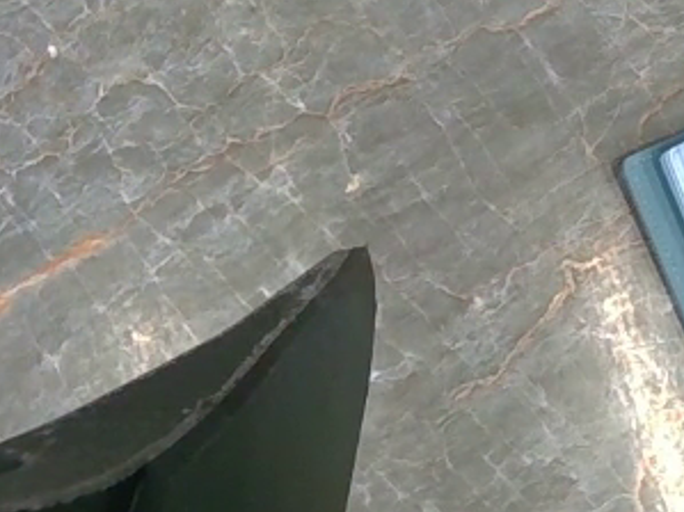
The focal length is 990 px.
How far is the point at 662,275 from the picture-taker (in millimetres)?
343

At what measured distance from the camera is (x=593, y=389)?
343 millimetres

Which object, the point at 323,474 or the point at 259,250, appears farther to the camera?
the point at 259,250

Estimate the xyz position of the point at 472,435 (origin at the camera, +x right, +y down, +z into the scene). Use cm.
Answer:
(4.5, 6.1, 34.2)

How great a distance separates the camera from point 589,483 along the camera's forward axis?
34.2cm

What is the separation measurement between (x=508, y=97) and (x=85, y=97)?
0.140 m

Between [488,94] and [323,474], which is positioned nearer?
[323,474]

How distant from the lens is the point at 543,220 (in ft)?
1.131

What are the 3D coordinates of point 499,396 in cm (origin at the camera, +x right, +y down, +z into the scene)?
(5.5, 4.8, 34.3)

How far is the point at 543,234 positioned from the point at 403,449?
8.6cm

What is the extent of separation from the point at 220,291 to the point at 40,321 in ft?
0.180

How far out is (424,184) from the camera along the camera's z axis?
1.133ft

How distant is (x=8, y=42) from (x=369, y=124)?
0.388ft

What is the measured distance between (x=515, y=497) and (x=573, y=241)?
0.089m

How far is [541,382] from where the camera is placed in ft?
1.125

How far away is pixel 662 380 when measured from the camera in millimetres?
343

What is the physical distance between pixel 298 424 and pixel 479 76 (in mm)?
255

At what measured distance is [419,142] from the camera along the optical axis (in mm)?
345

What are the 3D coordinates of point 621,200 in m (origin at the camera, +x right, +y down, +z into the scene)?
(0.100, -0.019, 0.345)

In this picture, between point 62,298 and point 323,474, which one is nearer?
point 323,474

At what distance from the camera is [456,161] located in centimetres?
34.5
